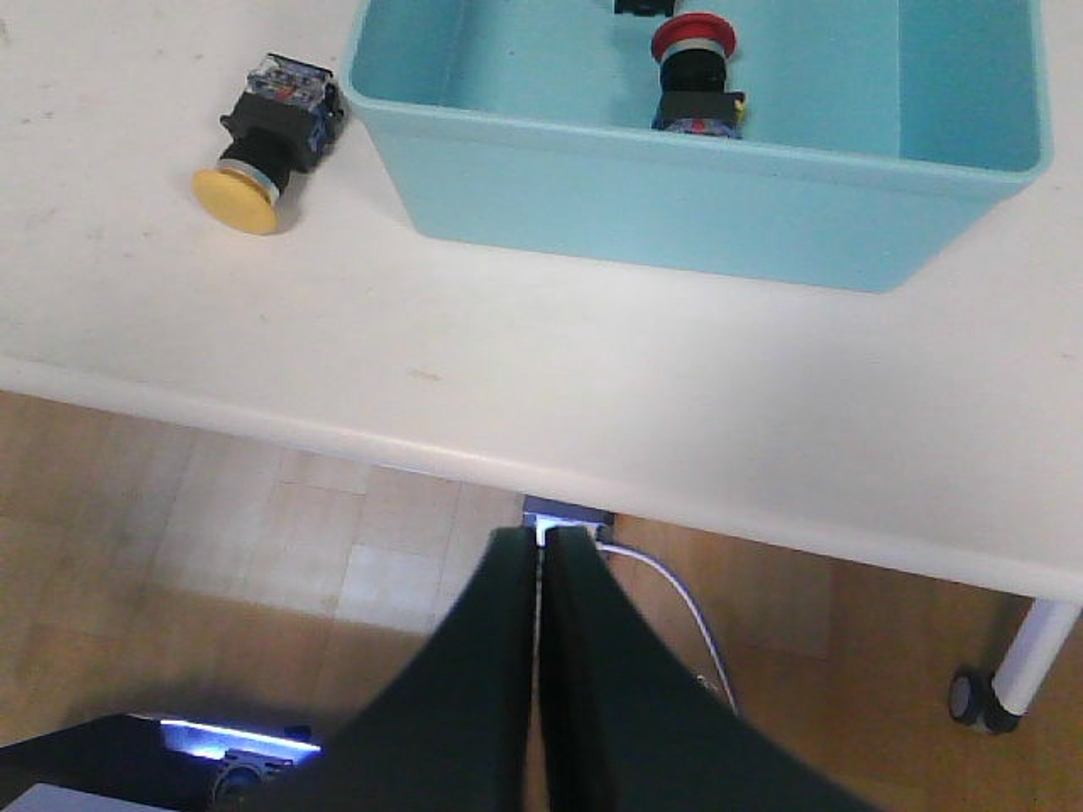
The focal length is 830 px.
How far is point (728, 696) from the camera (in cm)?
102.3
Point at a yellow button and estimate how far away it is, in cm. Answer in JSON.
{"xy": [230, 195], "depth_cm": 35.9}
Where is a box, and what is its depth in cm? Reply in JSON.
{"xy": [897, 119], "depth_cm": 39.3}
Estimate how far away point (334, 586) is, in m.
1.046
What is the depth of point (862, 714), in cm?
102.2
